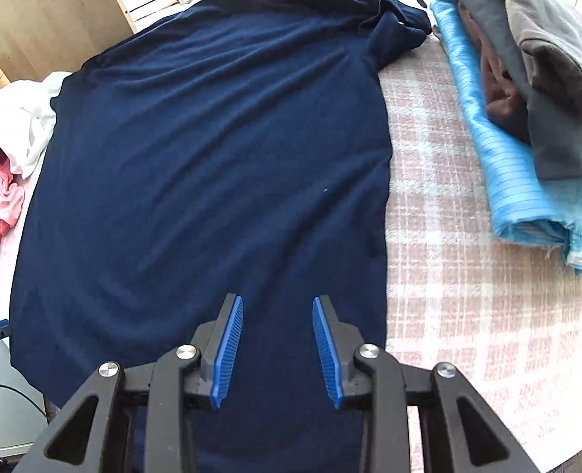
**Question:** How far does the camera sit from pixel (426, 100), in m?
**Answer:** Approximately 0.223 meters

**Question:** Would pixel (461, 163) be more than 0.4 meters from the camera in this shot? Write 1 for yes and 0 for no.
**Answer:** 0

**Question:** What distance separates pixel (442, 366) from the camera, in m?
**Answer:** Approximately 0.072 meters

**Question:** How far is pixel (328, 66) from where the picture was taken, in m?
**Answer:** Approximately 0.251 meters

**Question:** What depth does the camera see pixel (474, 322) at, in m?
**Answer:** Approximately 0.165 meters

**Question:** Estimate the true distance between pixel (474, 322) and pixel (426, 100). (in m)
**Answer:** Approximately 0.214 meters

**Question:** Depth estimate for pixel (469, 321), please. (in m)
**Answer:** Approximately 0.167 meters

